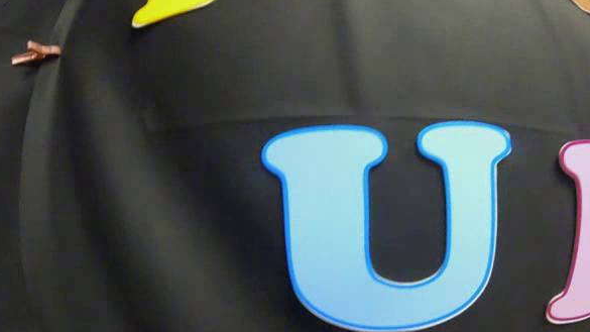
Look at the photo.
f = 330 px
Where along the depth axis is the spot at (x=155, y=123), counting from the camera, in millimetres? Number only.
476

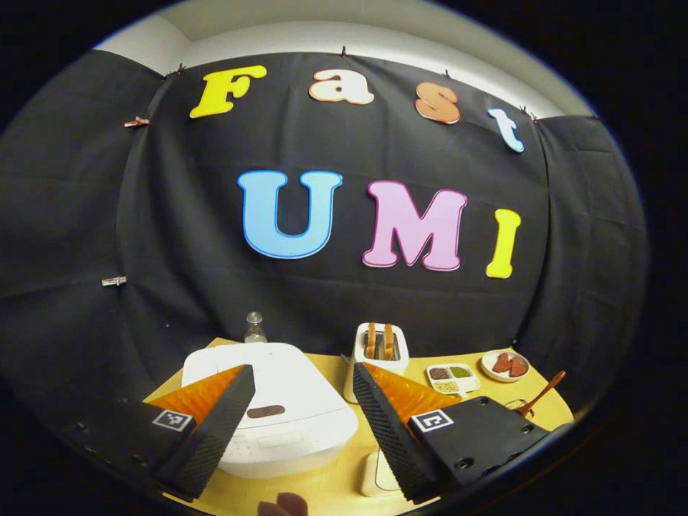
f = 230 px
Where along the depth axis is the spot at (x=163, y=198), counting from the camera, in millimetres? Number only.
593

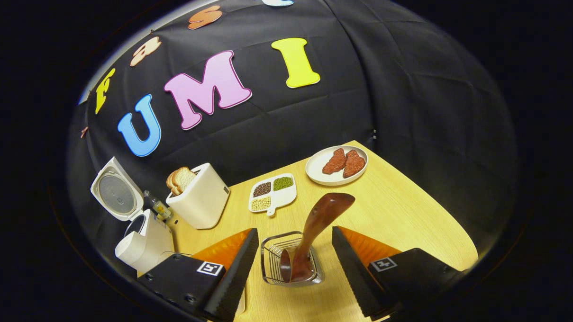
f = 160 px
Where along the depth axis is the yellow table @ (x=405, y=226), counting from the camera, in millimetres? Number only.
194

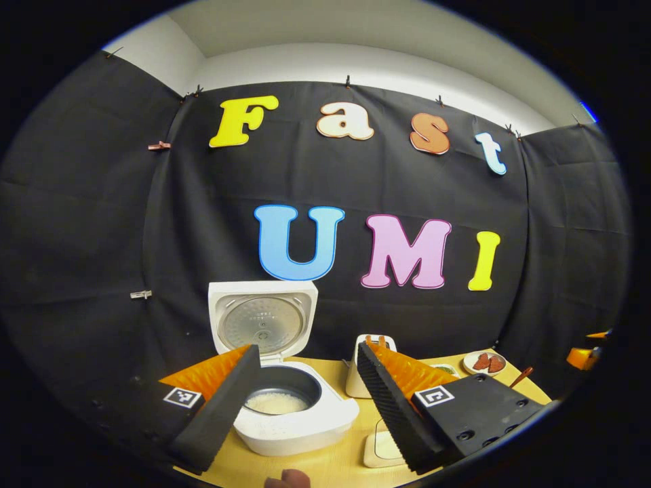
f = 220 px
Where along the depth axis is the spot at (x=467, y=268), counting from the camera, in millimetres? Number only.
745

